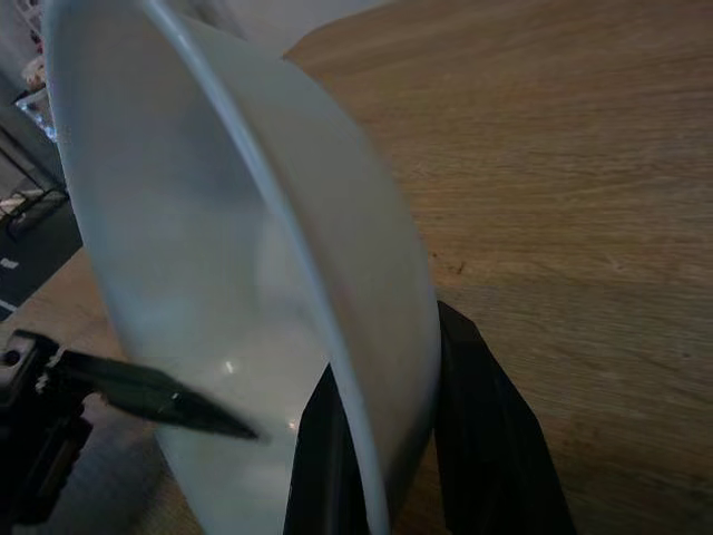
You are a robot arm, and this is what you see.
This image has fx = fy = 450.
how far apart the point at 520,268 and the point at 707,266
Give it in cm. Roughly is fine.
Approx. 7 cm
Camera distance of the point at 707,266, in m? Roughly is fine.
Approx. 0.17 m
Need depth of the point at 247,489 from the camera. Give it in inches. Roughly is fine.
Approx. 6 in
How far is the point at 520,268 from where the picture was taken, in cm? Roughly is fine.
Approx. 21 cm
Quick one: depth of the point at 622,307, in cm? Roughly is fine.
Approx. 17 cm
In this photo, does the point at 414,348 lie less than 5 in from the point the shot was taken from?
Yep
